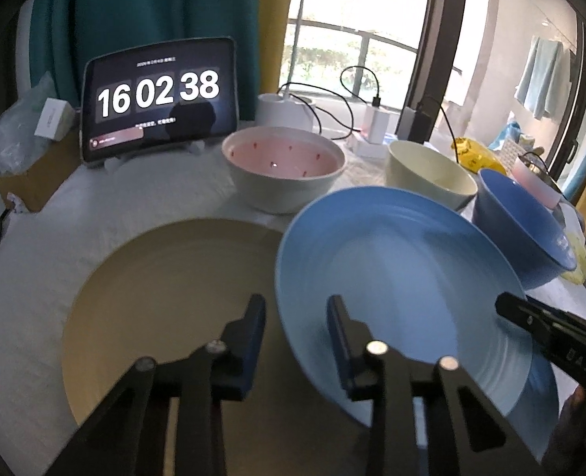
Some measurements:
Q1. is the cream bowl @ (x=426, y=172) behind the light blue plate @ (x=406, y=283) depth-wise
(Y/N)
A1. Y

Q2. How far into the scene is the beige plate @ (x=169, y=286), counting from the camera, in mm?
A2. 155 millimeters

Q3. Tell me which of the tablet clock @ (x=157, y=98) and the surface at (x=255, y=317) is more distant from the lens.
A3. the tablet clock @ (x=157, y=98)

Q4. At what distance from the camera does the pink-lined bowl @ (x=282, y=160) appear, in mm?
A4. 269 millimeters

Q5. In this picture, how far from the camera is the surface at (x=171, y=111), in mm?
A5. 276 millimeters

Q6. How far does the surface at (x=110, y=270) lie from the point of view of this shot, in mm?
A6. 134 millimeters

Q7. Determine whether the surface at (x=299, y=54) is located at a distance greater than 960 millimeters from the camera. (Y/N)
A7. Y

Q8. Say how far the beige plate @ (x=169, y=286) is from the surface at (x=279, y=270). Answer in mm.
A8. 90 millimeters

